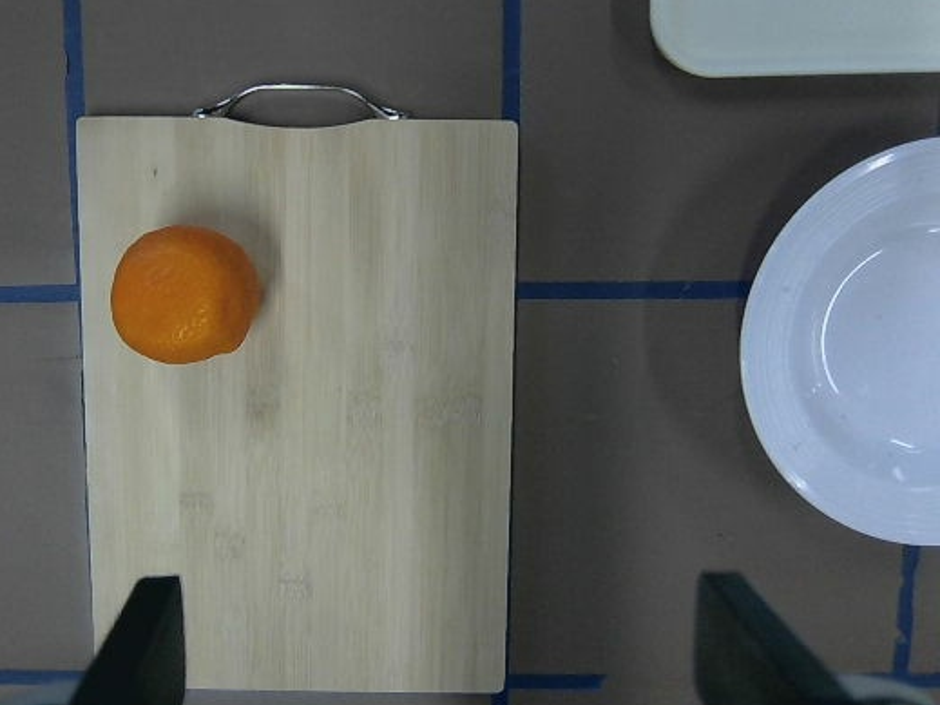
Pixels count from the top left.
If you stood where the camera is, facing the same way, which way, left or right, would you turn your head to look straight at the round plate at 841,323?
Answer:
Right.
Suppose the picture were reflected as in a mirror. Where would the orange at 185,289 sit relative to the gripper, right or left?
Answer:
Right.
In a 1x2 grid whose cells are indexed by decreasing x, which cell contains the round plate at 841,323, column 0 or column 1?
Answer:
Column 0.
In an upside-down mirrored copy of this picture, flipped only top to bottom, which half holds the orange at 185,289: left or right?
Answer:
Left.
